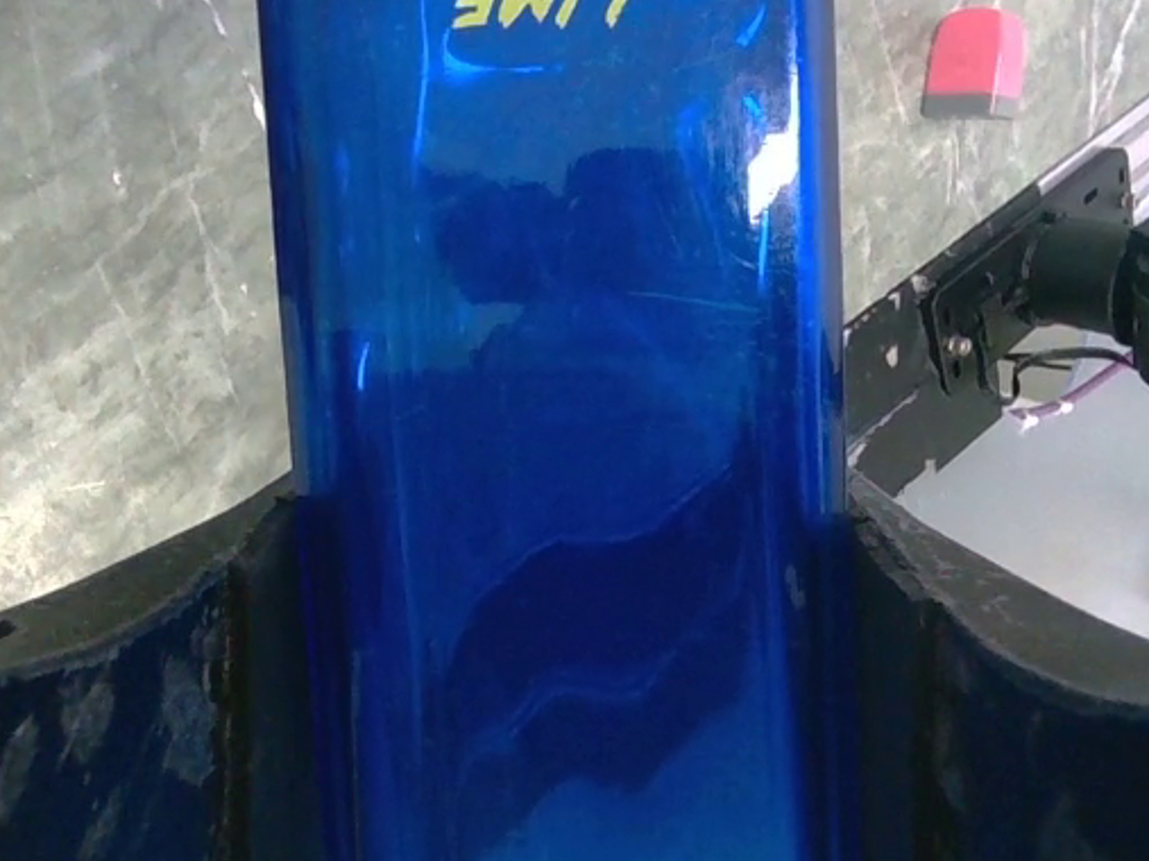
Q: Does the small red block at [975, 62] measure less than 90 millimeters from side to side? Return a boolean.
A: true
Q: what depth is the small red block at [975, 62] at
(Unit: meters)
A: about 0.474 meters
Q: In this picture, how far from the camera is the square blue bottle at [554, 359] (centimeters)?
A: about 10.9 centimeters
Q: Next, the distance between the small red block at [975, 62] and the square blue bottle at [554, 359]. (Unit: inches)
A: about 16.8 inches
